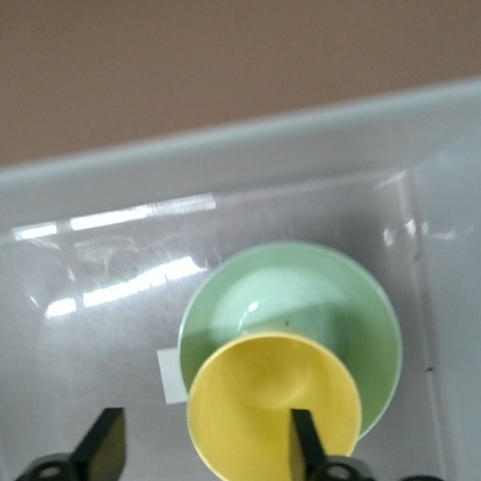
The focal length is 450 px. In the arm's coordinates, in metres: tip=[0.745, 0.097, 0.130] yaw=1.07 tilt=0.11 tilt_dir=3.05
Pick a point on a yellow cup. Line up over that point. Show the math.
Yellow cup: at (259, 377)
Spot straight below the gripper: (224, 384)
Gap right in the image ≈ 0.021 m
Gap up in the image ≈ 0.001 m
Image right, in the arm's axes = (cos(yaw), sin(yaw)) = (cos(1.07), sin(1.07)) = (0.480, 0.877)
Image up, in the arm's axes = (-sin(yaw), cos(yaw)) = (-0.877, 0.480)
Move = gap right × image right + gap up × image up = 0.021 × (0.480, 0.877) + 0.001 × (-0.877, 0.480) = (0.009, 0.019) m
Target = tip + move = (0.745, 0.097) + (0.009, 0.019) = (0.754, 0.116) m
Distance to move = √(0.009² + 0.019²) = 0.021 m
Lined up before the move (within 0.02 m)? 0.021 ≥ 0.02, so no
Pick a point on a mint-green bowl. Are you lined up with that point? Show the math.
Mint-green bowl: at (302, 289)
Spot straight below the gripper: (224, 384)
Gap right in the image ≈ 0.051 m
Gap up in the image ≈ 0.056 m
Image right, in the arm's axes = (cos(yaw), sin(yaw)) = (cos(1.07), sin(1.07)) = (0.480, 0.877)
Image up, in the arm's axes = (-sin(yaw), cos(yaw)) = (-0.877, 0.480)
Move = gap right × image right + gap up × image up = 0.051 × (0.480, 0.877) + 0.056 × (-0.877, 0.480) = (-0.025, 0.072) m
Target = tip + move = (0.745, 0.097) + (-0.025, 0.072) = (0.720, 0.169) m
Distance to move = √((-0.025)² + 0.072²) = 0.076 m
Lined up (within 0.02 m)? 0.076 ≥ 0.02, so no
